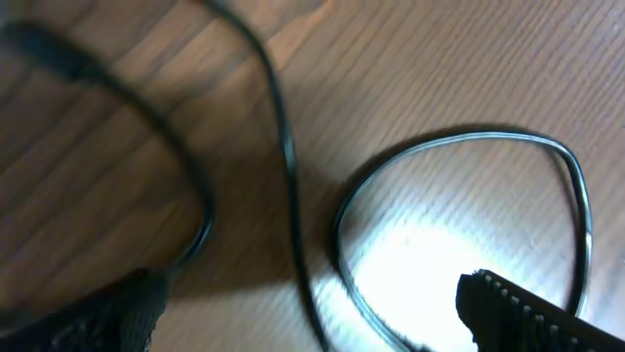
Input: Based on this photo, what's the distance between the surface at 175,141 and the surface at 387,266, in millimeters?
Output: About 97 mm apart.
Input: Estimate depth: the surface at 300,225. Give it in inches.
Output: It's 4.9 in away.
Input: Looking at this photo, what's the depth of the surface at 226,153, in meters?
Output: It's roughly 0.118 m from the lens.
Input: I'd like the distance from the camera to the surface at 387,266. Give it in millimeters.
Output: It's 133 mm away.
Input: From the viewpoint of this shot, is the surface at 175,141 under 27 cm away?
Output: Yes
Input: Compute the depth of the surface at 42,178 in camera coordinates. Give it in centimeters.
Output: The surface at 42,178 sits about 10.8 cm away.
